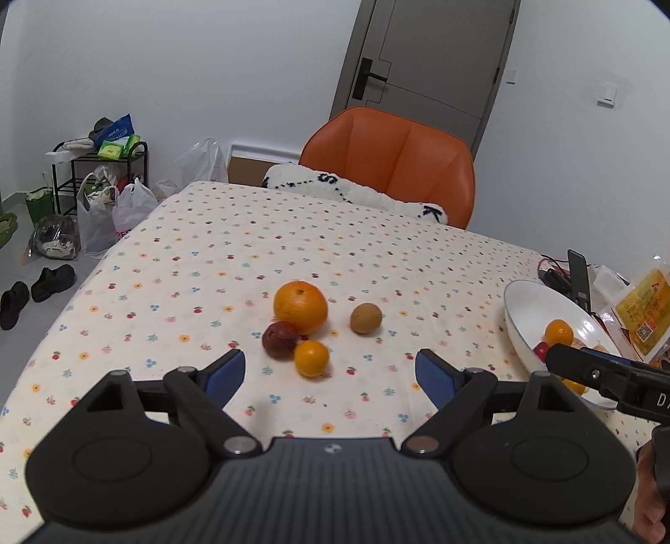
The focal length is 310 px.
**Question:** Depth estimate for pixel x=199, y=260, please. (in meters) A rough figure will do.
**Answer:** Roughly 0.29 meters

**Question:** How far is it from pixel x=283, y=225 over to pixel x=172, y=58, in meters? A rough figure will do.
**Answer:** Roughly 1.57 meters

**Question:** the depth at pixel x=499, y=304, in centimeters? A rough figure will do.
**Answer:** Roughly 36 centimeters

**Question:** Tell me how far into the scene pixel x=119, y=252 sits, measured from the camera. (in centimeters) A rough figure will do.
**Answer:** Roughly 26 centimeters

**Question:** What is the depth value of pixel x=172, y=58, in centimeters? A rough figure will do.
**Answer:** Roughly 117 centimeters

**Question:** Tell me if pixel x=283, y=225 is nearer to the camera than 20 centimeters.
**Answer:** No

